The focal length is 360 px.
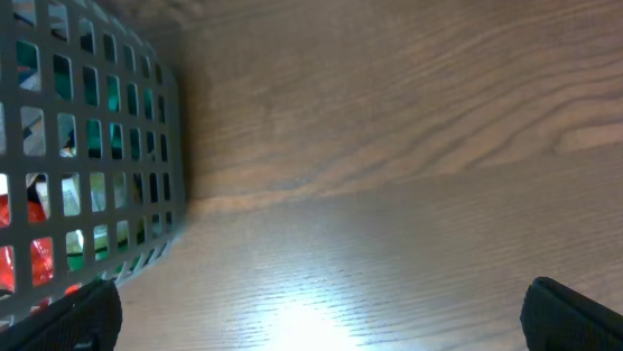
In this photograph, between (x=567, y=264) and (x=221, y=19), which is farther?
(x=221, y=19)

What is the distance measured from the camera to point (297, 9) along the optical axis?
36.2 centimetres

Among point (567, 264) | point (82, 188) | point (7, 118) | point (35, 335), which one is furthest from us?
point (567, 264)

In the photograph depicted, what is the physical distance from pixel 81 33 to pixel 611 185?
1.425 ft

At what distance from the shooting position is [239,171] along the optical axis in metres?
0.378

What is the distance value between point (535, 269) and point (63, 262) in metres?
0.364

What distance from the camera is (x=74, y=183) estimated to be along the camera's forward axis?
0.785ft

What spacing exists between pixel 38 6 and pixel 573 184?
16.29 inches

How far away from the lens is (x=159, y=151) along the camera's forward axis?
330 mm

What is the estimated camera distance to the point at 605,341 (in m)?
0.062

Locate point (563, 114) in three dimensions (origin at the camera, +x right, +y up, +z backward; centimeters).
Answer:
(22.3, 5.4, -31.2)

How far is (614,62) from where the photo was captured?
0.302m

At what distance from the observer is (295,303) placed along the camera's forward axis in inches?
14.48

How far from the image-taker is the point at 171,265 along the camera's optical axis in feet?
1.304

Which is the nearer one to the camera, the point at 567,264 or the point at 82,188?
the point at 82,188

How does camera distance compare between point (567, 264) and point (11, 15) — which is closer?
point (11, 15)

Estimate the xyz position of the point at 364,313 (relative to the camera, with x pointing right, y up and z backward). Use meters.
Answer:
(0.052, -0.135, -0.353)

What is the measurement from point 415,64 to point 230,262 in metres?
0.271

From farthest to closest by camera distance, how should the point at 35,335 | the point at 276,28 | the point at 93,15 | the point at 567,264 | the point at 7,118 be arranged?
1. the point at 276,28
2. the point at 567,264
3. the point at 93,15
4. the point at 7,118
5. the point at 35,335

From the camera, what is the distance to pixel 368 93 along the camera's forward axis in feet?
1.143

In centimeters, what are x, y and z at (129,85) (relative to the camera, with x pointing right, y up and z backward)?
(-14.7, 7.2, -29.8)

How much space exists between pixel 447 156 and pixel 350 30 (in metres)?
0.152

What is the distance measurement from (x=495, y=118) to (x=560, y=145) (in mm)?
60
